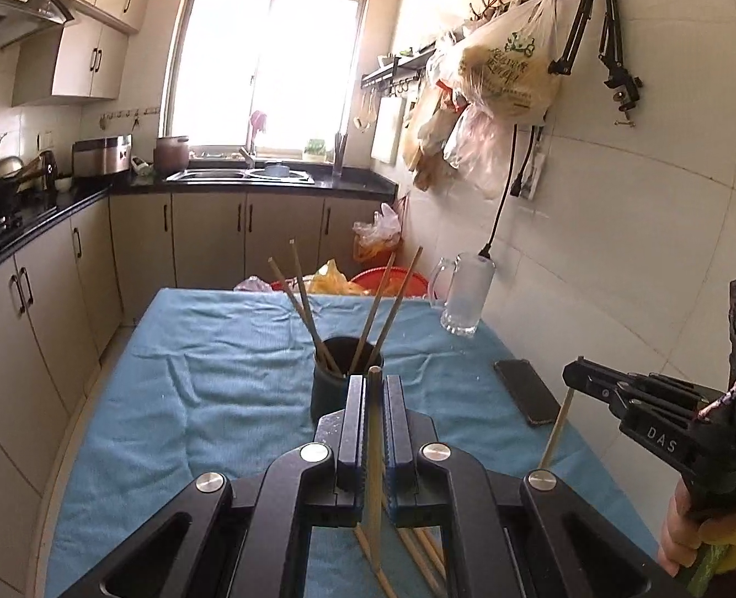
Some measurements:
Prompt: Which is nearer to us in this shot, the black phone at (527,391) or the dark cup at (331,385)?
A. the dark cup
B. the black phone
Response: A

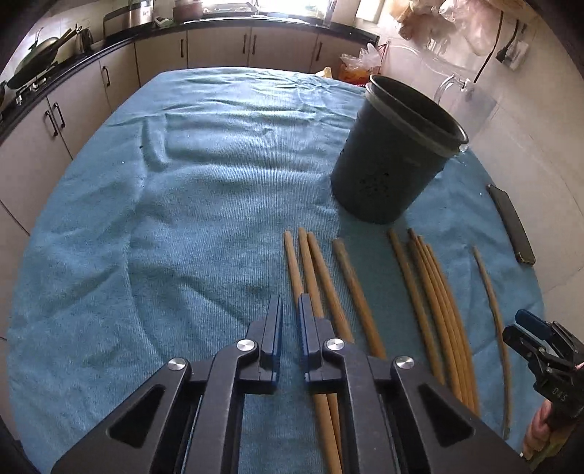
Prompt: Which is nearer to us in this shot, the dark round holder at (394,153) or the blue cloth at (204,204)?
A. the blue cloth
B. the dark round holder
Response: B

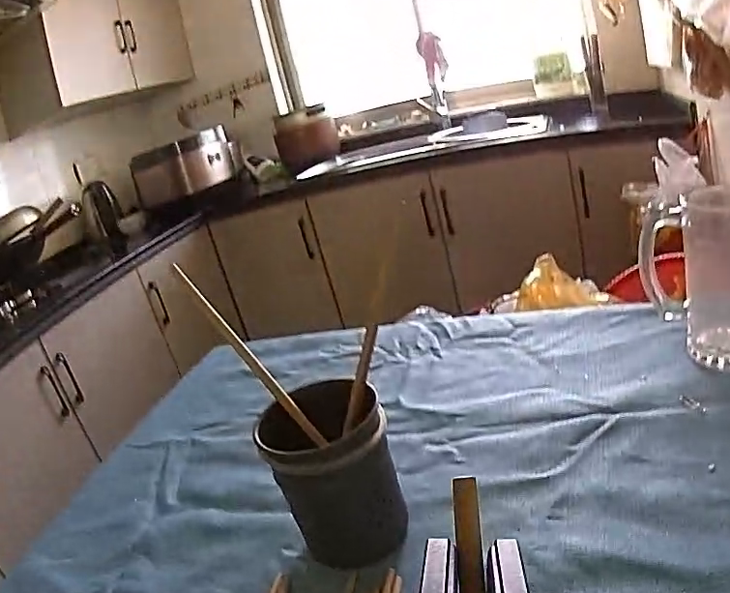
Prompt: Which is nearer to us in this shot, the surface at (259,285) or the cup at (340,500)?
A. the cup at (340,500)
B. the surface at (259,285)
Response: A

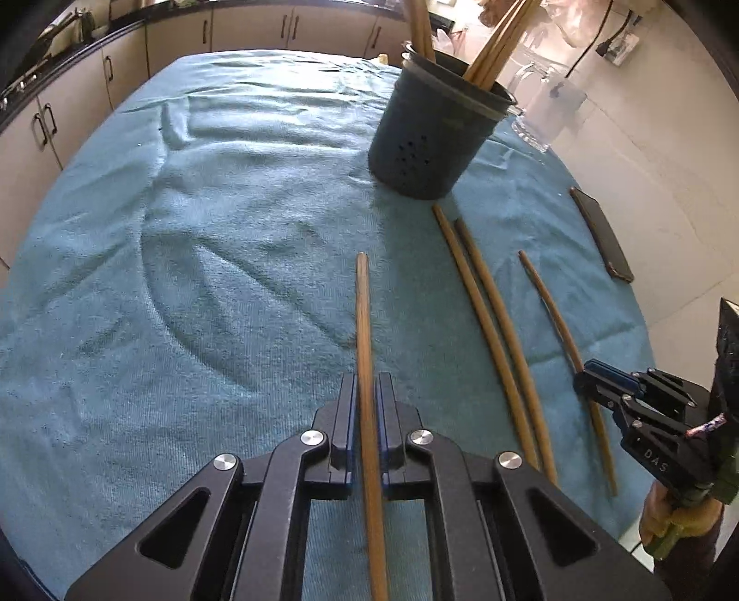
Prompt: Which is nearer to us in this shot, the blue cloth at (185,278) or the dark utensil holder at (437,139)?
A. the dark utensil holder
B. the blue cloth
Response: B

